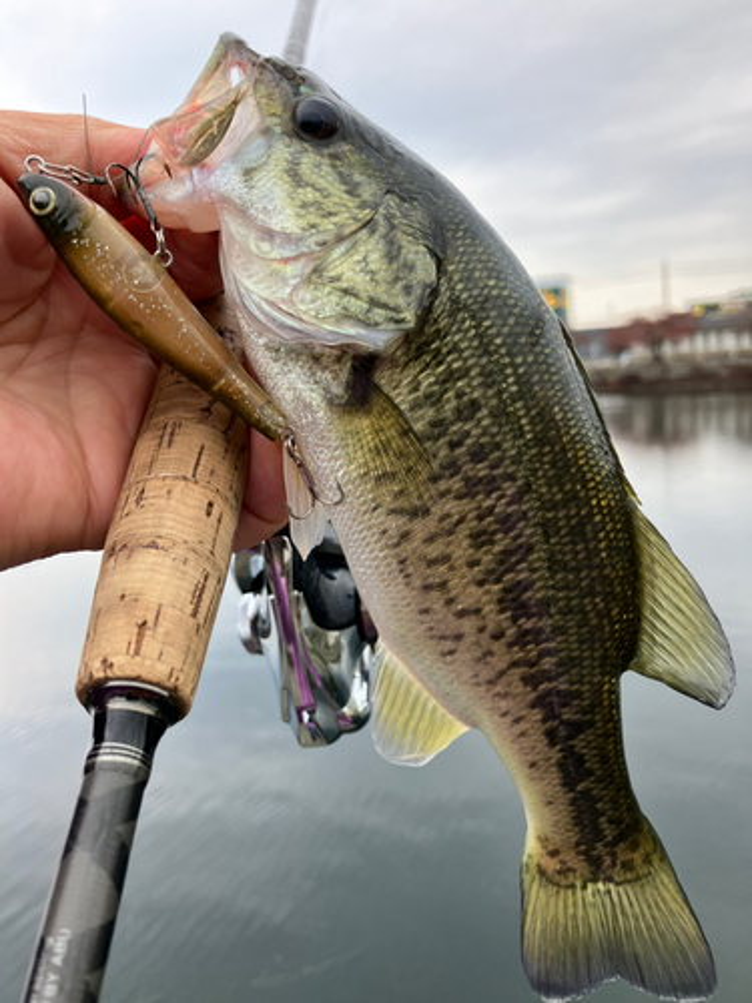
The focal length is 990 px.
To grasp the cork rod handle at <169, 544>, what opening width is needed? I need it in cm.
3.1
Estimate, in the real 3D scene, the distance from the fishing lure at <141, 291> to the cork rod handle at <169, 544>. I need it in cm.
6.3
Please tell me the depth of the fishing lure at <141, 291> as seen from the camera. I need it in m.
0.242
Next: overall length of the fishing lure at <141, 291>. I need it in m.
0.096
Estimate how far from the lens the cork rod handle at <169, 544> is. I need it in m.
0.250
